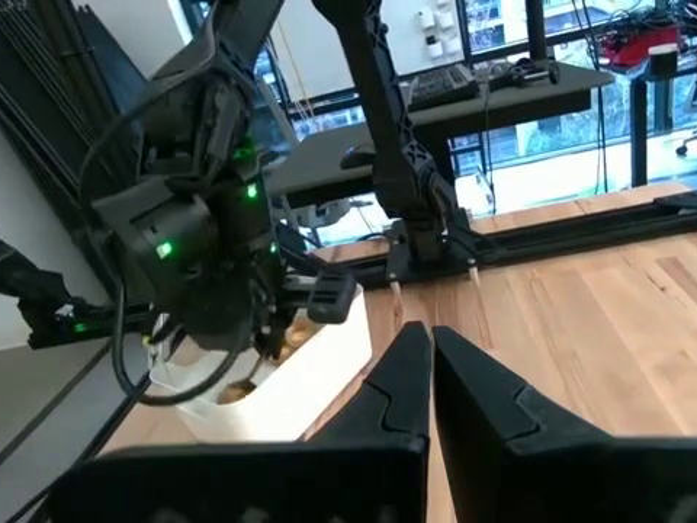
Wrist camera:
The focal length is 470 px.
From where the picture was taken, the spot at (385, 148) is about 56.3 cm away.
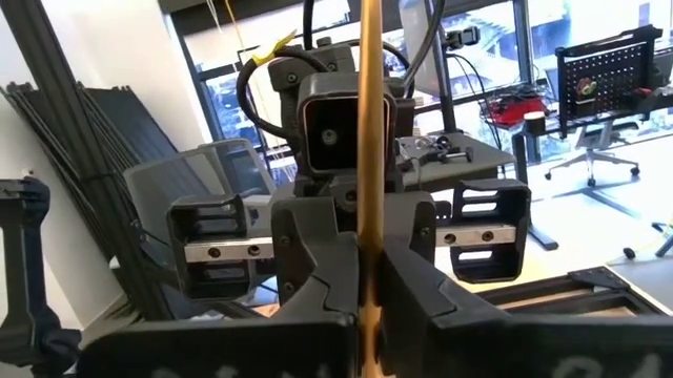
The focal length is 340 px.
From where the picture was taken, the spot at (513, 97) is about 229.7 cm away.
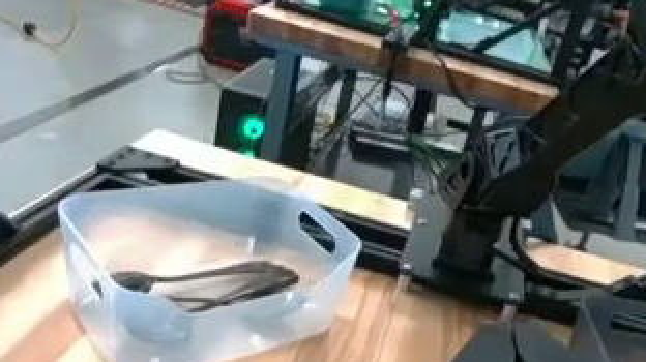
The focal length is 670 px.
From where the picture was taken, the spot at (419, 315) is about 60.9 cm away.
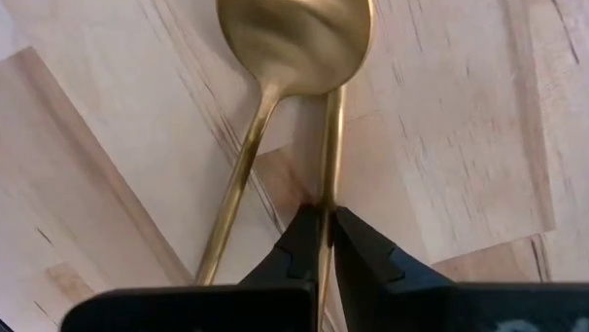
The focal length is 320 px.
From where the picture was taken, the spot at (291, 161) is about 8.6 cm away.
